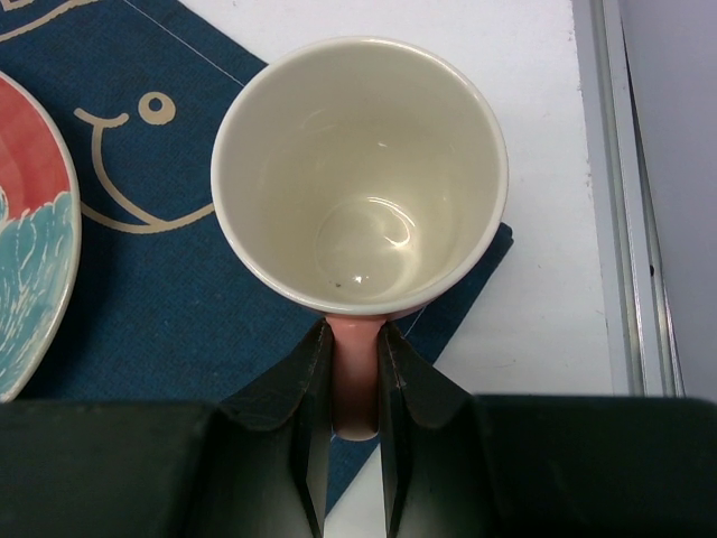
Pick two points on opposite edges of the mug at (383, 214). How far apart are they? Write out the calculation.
True span ≈ 7.4 cm
Endpoints: (264, 282), (505, 146)
Span in the image = sqrt((505 - 264)^2 + (282 - 146)^2) = 277 px
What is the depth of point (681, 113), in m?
0.244
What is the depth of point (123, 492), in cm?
3.0
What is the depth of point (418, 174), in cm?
15.7
